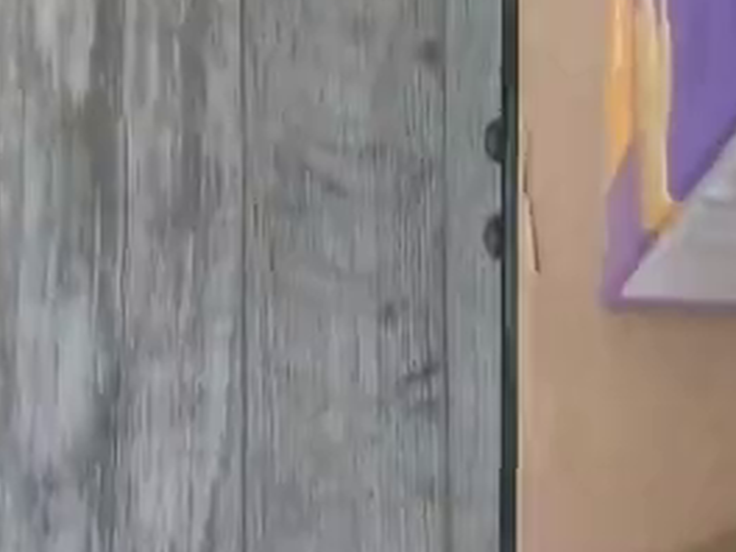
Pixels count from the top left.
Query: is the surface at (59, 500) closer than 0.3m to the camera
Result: No.
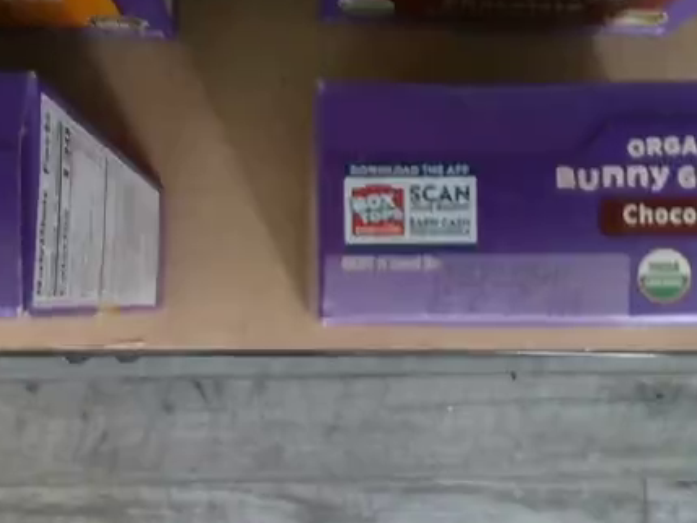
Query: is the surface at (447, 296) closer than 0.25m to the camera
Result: Yes.
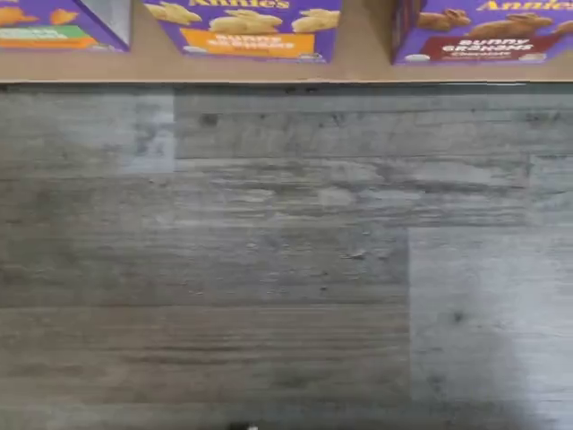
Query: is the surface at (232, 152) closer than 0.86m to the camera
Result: Yes.
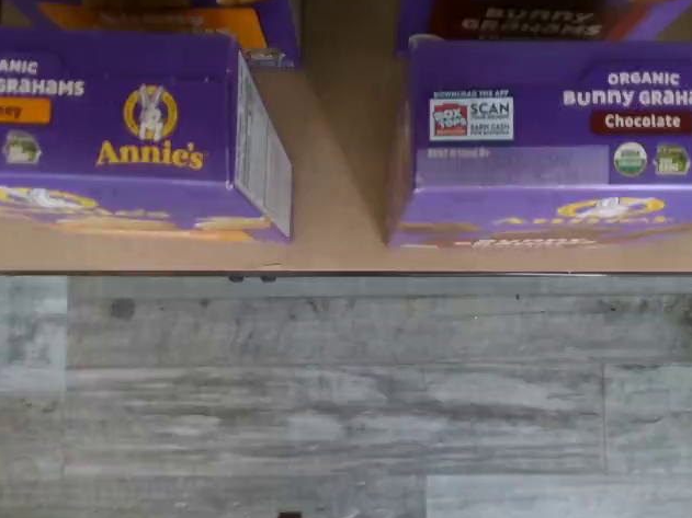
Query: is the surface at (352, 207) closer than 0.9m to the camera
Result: Yes.
